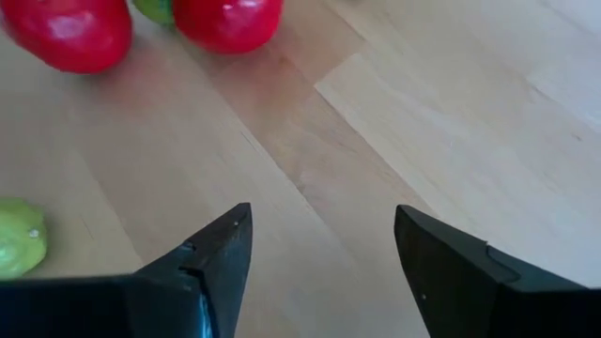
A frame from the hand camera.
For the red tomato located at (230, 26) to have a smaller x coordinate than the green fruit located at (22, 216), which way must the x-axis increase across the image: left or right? Left.
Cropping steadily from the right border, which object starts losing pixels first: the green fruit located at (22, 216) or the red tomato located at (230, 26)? The red tomato.
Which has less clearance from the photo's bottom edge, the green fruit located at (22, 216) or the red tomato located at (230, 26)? The green fruit.
